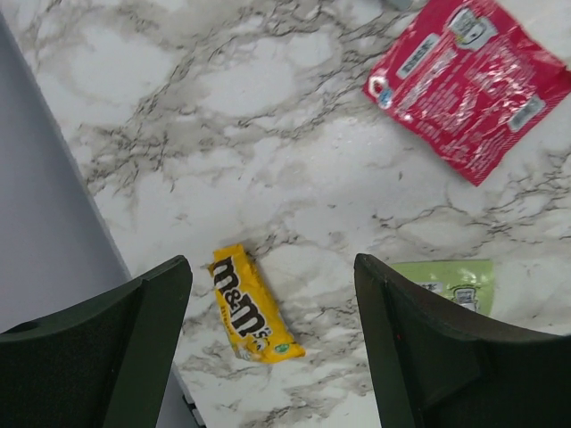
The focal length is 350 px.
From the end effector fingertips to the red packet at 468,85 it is 17.3 centimetres.
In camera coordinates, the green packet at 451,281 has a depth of 25.5 centimetres.
